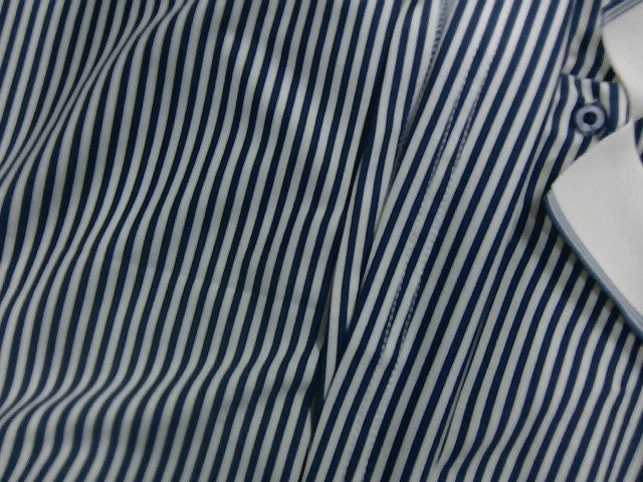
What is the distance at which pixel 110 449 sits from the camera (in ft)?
0.548

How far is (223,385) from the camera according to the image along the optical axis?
16.8 centimetres

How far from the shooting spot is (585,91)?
6.87 inches

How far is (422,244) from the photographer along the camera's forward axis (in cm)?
17.0

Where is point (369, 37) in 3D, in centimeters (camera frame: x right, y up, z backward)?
(1.8, 7.7, -17.7)

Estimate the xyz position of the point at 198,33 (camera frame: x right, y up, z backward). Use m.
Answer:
(-0.047, 0.079, -0.177)

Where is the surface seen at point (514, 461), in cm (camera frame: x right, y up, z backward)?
(6.9, -8.0, -16.7)

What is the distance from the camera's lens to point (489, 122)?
171mm

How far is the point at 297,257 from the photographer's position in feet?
0.563

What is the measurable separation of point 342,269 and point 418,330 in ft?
0.116

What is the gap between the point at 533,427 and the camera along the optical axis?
16.8 centimetres

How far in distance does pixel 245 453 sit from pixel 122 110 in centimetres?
13.5

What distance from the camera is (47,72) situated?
0.584 ft

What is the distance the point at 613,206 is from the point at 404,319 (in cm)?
8.5

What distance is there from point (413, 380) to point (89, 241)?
0.427 feet

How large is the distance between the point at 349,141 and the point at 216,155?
0.166 ft

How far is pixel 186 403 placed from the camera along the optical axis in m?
0.167

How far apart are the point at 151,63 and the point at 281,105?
52mm
